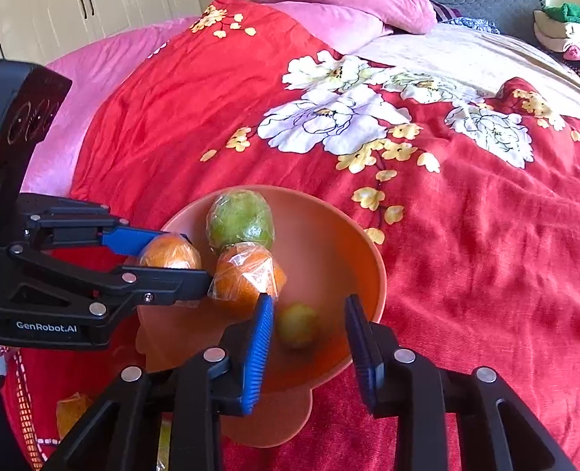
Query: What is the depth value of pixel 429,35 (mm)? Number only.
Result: 701
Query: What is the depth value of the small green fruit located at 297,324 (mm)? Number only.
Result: 133
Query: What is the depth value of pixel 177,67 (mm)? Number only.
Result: 299
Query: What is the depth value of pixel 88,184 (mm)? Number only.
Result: 303
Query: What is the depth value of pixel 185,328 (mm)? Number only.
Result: 150
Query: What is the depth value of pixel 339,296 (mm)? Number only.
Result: 147
